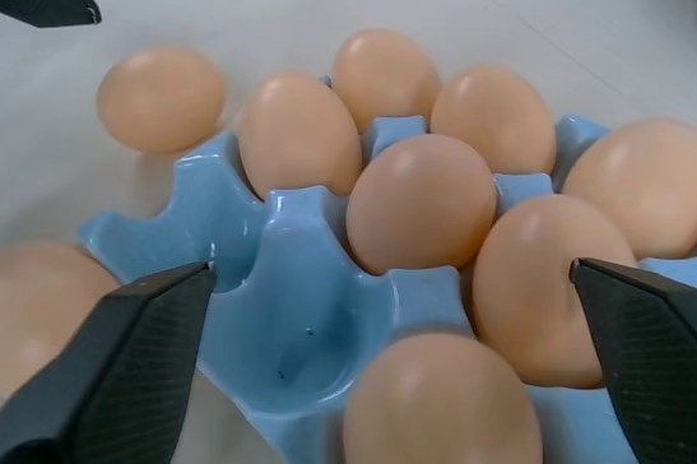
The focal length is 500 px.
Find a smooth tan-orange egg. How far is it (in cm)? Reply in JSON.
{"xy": [161, 100], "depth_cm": 19.6}
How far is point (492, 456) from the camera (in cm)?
9.1
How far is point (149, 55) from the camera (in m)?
0.20
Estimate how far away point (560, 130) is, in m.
0.18
